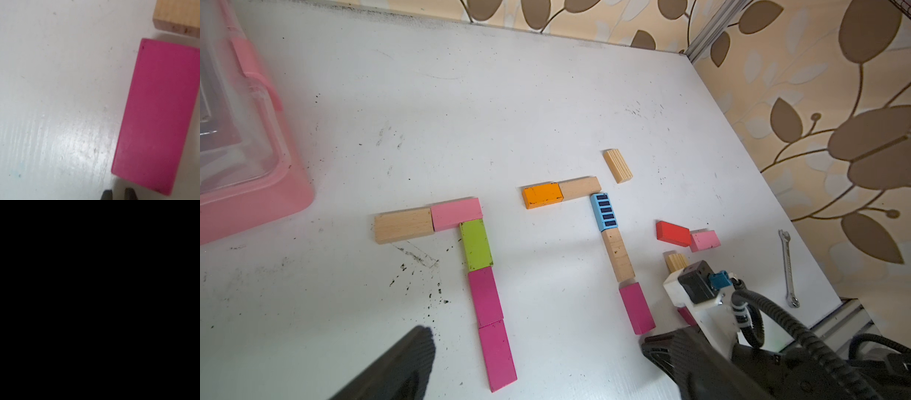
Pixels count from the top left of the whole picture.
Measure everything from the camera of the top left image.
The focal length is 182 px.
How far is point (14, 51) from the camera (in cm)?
11.9
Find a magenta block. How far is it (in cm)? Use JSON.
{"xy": [159, 115], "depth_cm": 8.2}
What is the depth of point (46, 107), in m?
0.113
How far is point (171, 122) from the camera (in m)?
0.080
